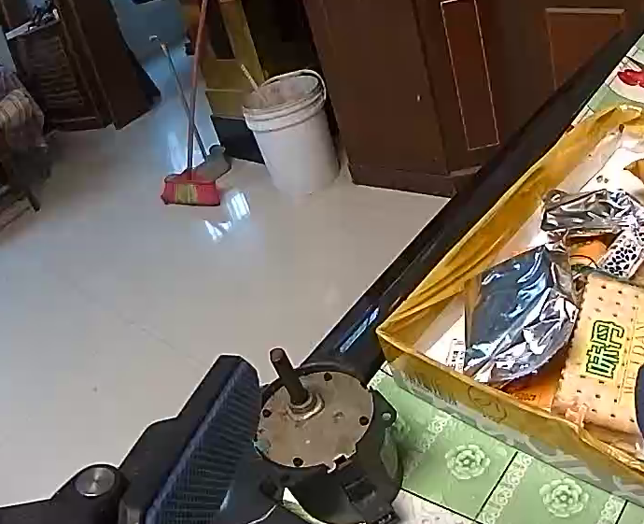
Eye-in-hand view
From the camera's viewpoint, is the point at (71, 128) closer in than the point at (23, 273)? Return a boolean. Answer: False
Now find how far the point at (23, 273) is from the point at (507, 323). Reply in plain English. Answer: Roughly 2.56 meters in a straight line.
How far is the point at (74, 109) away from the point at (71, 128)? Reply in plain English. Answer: Just about 0.21 meters.
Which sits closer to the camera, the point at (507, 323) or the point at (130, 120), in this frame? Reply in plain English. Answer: The point at (507, 323) is closer to the camera.
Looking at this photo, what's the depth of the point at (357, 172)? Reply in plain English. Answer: Depth: 2.03 meters.
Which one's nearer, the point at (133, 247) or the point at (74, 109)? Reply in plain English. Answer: The point at (133, 247), by the look of it.
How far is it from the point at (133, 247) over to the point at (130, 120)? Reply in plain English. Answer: ~1.77 meters
